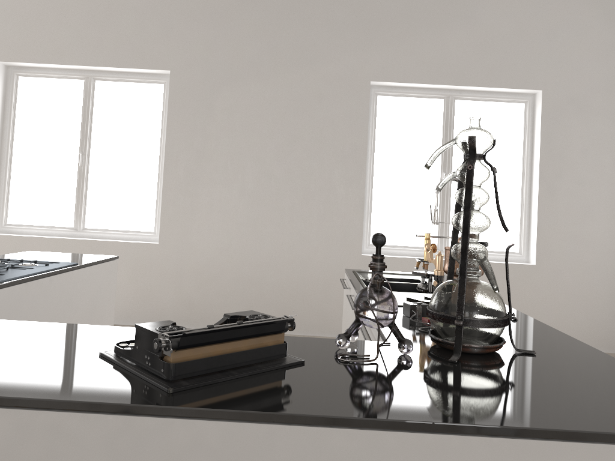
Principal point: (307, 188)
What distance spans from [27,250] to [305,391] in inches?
203

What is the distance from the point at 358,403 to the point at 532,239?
4939 millimetres

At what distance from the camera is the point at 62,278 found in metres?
2.64

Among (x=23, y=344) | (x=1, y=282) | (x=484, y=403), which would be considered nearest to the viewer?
(x=484, y=403)

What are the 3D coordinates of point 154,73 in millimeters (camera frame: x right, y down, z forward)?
(-1616, -1207, 5592)

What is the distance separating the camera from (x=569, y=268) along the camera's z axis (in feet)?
17.5

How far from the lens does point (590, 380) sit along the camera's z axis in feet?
4.07

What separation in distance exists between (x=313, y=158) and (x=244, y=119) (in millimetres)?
809

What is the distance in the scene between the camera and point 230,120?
5405 millimetres

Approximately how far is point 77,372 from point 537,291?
509cm

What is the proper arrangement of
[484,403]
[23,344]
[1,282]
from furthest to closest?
[1,282] > [23,344] > [484,403]

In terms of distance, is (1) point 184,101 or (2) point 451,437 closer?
(2) point 451,437

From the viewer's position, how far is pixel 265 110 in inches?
213

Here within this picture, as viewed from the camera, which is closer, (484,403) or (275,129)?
(484,403)

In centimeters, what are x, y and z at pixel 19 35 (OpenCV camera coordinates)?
(-296, -157, 546)

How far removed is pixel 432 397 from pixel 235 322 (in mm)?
502

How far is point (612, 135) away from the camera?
5373 mm

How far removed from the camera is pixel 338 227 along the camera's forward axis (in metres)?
5.35

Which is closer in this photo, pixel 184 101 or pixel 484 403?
pixel 484 403

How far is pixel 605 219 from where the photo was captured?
5.34 meters

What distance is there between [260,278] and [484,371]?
4.19 meters

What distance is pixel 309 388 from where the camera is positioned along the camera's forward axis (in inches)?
42.5

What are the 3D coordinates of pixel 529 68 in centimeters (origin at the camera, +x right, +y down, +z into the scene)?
(226, -122, 540)
